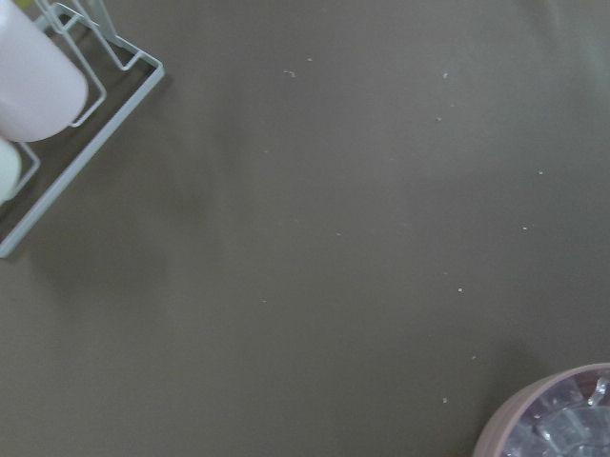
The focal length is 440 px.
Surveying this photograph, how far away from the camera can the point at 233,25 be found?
0.465 m

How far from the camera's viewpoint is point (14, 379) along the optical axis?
35.3 cm

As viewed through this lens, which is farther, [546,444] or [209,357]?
[209,357]

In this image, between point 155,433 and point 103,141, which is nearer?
point 155,433

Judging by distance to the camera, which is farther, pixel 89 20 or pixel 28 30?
pixel 89 20

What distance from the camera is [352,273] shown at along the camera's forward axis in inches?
15.91

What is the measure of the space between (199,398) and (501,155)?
1.214 feet

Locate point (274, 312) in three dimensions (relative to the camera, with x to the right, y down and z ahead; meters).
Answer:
(-0.027, 0.071, 0.388)

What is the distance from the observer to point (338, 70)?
462 millimetres

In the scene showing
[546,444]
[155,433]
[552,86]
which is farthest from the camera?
[552,86]

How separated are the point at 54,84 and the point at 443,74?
368 mm

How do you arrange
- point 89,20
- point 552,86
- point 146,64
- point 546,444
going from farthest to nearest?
point 552,86 > point 146,64 > point 89,20 > point 546,444

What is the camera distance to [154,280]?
38.5 cm

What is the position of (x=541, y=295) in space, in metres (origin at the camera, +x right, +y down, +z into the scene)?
(0.222, 0.061, 0.416)

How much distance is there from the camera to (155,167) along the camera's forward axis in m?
0.414

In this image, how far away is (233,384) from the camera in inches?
14.48

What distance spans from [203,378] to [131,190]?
18.0 cm

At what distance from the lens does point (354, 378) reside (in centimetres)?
37.9

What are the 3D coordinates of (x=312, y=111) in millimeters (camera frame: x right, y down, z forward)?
(7, -120, 446)

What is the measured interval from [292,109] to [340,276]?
17.5cm

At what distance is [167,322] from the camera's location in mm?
376

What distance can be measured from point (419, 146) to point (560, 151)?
5.99 inches

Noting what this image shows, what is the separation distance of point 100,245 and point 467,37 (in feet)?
1.434
